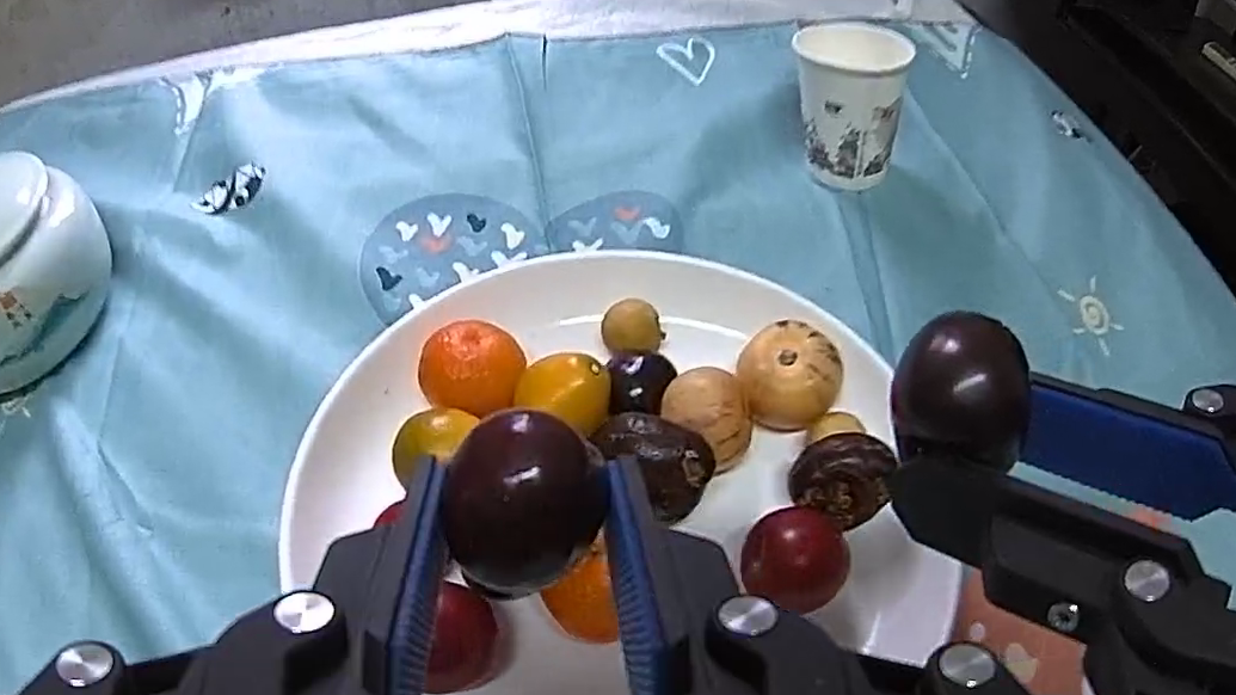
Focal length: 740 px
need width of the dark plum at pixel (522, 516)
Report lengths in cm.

Best guess: 2.7 cm.

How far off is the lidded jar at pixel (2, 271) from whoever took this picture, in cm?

Roughly 29.1 cm.

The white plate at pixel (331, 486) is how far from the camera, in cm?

About 26.9 cm.

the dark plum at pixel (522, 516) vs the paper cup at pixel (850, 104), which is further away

the paper cup

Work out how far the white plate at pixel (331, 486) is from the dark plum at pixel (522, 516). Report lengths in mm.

Roughly 187 mm in a straight line.

